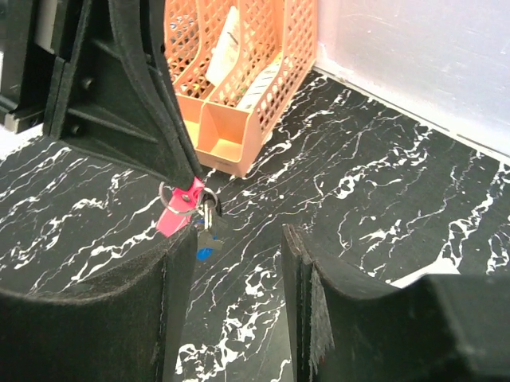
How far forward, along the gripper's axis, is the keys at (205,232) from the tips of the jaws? 2.5 centimeters
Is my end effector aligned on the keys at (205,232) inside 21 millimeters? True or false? false
